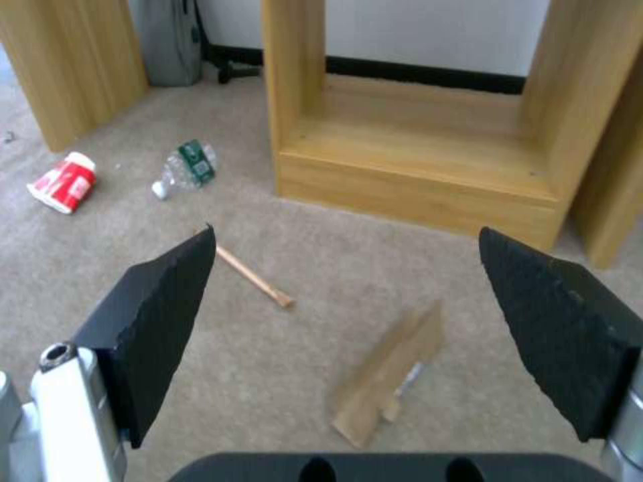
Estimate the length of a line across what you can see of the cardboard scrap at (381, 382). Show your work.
True size ≈ 21.3 cm
Opposite edges: (335, 430), (443, 320)
Apparent size = √((443 - 335)² + (430 - 320)²) = 154 px
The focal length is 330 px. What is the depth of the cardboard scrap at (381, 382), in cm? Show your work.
Distance from the camera = focal length · true size / apparent size = 330 · 21.3 / 154 = 45.6 cm
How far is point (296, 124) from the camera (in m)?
0.773
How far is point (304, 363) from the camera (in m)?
0.495
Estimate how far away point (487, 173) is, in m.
0.640
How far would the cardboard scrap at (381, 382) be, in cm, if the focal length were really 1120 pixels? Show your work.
Distance from the camera = focal length · true size / apparent size = 1120 · 21.3 / 154 = 154.9 cm
